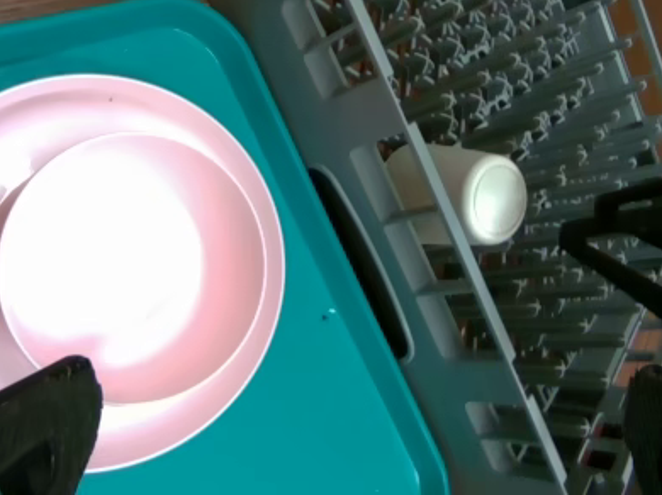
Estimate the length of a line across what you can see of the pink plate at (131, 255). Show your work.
Actual span ≈ 12.4 cm
Edge pixels: (14, 204), (250, 327)
Apparent span = √((250 - 14)² + (327 - 204)²) = 266 px
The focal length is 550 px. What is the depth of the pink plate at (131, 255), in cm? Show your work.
Distance = focal length × actual span / apparent span = 550 × 12.4 / 266 = 25.6 cm
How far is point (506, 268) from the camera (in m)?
0.481
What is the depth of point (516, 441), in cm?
35.7
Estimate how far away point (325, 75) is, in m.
0.329
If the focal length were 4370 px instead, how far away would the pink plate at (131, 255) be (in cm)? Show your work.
Distance = focal length × actual span / apparent span = 4370 × 12.4 / 266 = 203.7 cm
